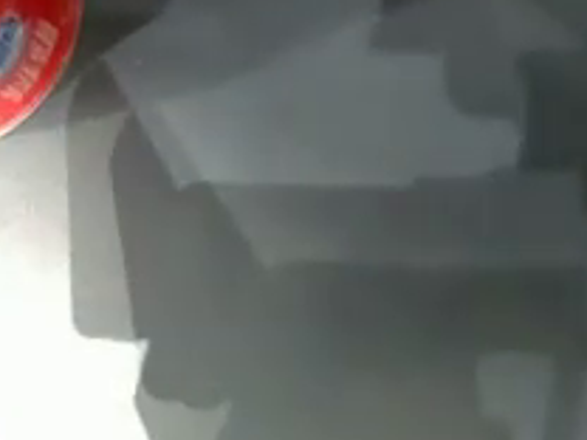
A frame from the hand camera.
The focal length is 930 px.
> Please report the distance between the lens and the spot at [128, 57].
19.9 cm
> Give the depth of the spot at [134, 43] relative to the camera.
19.9 cm
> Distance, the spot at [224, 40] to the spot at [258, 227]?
4.2 cm
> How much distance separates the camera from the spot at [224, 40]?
20.1 cm
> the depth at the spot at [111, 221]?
19.8 cm
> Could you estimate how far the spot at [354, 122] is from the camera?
20.4 cm
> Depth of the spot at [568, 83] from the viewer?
20.9 cm
